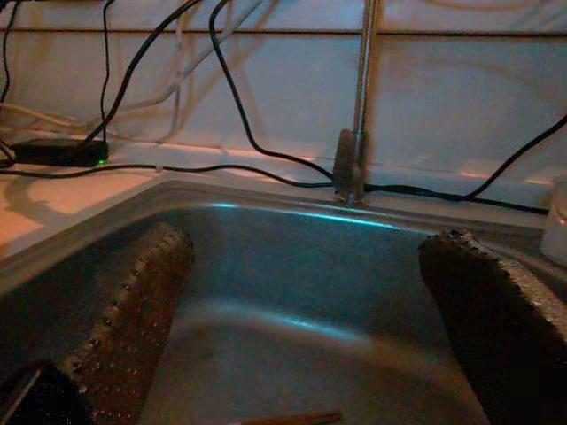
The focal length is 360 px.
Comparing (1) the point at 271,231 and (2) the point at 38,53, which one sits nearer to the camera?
(1) the point at 271,231

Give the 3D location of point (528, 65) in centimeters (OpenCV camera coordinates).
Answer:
(25.9, -15.2, 37.6)

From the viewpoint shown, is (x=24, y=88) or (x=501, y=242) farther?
(x=24, y=88)

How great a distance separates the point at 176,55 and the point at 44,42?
23.2cm

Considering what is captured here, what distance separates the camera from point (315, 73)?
435mm

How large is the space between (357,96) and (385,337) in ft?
0.93

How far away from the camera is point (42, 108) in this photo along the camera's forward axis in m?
0.59

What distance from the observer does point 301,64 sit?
0.43 m

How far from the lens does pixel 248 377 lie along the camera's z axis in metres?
0.40

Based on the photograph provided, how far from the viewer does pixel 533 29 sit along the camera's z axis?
1.182ft

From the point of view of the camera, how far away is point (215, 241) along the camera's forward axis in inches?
17.33

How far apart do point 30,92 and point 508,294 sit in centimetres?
71.9

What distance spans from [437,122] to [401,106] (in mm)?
46

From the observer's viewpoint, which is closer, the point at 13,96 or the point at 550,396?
the point at 550,396

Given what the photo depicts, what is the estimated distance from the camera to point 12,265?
29.5 cm

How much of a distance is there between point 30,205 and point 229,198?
0.23m

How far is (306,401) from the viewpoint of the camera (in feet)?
1.24

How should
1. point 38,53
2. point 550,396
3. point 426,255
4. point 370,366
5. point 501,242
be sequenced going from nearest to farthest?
point 550,396, point 426,255, point 501,242, point 370,366, point 38,53

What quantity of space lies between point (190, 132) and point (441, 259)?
0.49m

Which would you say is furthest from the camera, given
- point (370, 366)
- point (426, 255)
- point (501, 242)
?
point (370, 366)

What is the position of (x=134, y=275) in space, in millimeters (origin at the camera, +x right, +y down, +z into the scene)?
(-29, 13, 69)

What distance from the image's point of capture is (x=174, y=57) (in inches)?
18.72

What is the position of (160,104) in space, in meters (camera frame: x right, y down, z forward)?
(-0.180, -0.152, 0.515)
